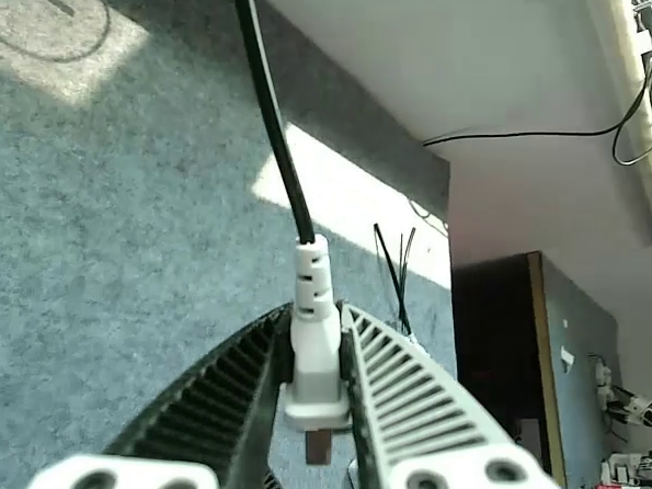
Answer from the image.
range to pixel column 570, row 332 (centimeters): 108.8
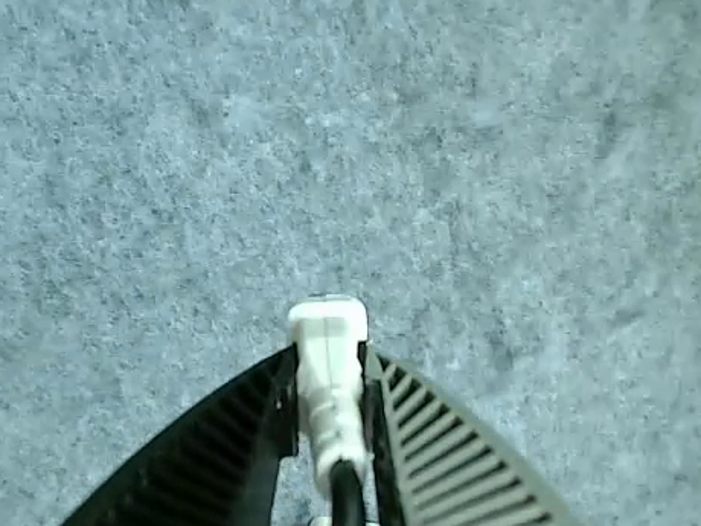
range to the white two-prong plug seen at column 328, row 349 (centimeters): 13.2
